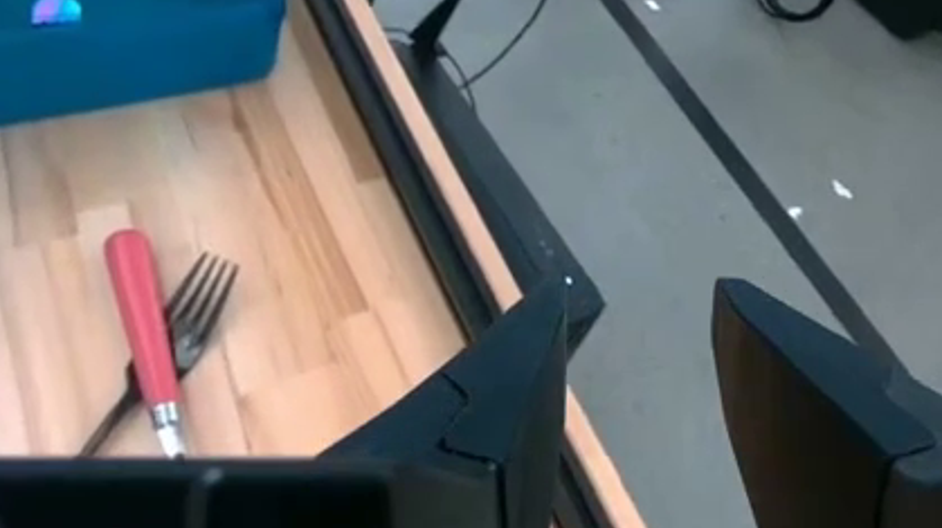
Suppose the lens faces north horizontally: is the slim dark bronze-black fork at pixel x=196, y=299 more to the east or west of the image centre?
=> West.
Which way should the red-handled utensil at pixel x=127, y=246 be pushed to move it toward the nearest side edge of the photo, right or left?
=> Left.
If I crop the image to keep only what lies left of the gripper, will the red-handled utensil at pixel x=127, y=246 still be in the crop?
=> Yes.
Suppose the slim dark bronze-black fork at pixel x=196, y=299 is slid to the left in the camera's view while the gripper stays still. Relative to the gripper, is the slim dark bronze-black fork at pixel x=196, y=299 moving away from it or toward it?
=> Away from it.
